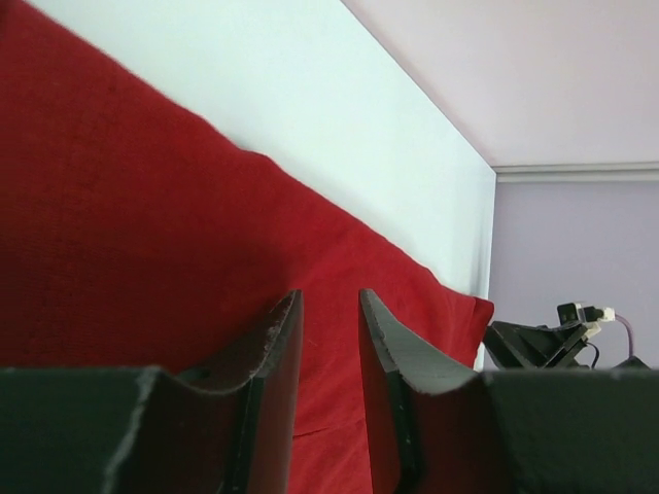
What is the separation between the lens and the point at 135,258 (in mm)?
99

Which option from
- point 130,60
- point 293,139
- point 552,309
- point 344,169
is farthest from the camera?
point 552,309

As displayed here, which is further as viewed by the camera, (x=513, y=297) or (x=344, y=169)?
(x=513, y=297)

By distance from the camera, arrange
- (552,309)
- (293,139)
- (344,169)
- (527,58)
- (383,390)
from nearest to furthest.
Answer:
1. (383,390)
2. (293,139)
3. (344,169)
4. (527,58)
5. (552,309)

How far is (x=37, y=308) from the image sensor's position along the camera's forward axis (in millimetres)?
80

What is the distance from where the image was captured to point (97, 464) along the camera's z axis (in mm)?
29

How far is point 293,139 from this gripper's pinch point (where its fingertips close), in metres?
0.066

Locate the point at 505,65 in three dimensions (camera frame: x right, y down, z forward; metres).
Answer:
(0.120, -0.127, 0.275)

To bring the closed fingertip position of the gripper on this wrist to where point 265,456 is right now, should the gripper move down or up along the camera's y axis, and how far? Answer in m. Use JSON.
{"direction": "down", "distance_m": 0.020}

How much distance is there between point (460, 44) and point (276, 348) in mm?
237

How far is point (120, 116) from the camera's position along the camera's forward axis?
9.3 centimetres

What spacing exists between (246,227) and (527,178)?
0.741 meters

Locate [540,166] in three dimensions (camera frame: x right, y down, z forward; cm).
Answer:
(37.6, -14.7, 71.8)

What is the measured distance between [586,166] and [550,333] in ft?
1.083

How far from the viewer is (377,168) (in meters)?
0.245

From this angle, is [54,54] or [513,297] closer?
[54,54]

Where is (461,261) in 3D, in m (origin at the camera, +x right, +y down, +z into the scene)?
(0.163, 0.018, 0.504)

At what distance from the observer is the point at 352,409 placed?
0.681 ft

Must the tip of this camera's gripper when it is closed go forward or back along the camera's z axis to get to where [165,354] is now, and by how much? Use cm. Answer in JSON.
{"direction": "back", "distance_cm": 3.9}

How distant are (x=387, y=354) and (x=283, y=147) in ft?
0.336

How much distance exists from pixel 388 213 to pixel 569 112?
0.251m

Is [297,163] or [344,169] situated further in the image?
[344,169]

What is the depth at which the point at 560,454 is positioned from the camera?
0.029m

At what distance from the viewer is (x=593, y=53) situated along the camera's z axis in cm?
25.9

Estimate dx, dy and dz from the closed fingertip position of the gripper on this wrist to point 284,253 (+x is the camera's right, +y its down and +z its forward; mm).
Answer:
(-16, -15, 1)

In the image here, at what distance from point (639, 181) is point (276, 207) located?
77.2cm

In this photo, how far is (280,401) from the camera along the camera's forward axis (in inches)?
3.45
